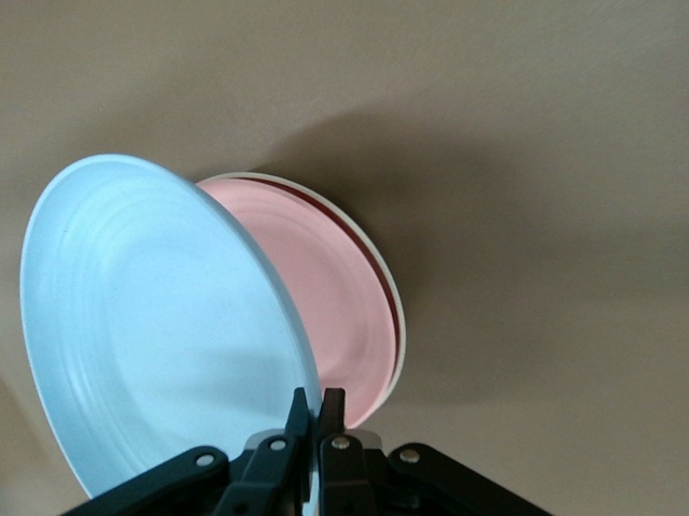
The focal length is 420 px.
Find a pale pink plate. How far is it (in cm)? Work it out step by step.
Pixel: (334, 271)
Opposite edges: (261, 174), (392, 389)
Apparent size = √((392 − 261)² + (389 − 174)²) = 252 px
Real size ≈ 15.9 cm
Depth = focal length × real size / apparent size = 420 × 15.9 / 252 = 26.5 cm
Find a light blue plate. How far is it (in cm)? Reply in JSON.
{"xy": [168, 346], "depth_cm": 20.9}
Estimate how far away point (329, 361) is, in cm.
27.9
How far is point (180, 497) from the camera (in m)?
0.098
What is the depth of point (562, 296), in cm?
24.2
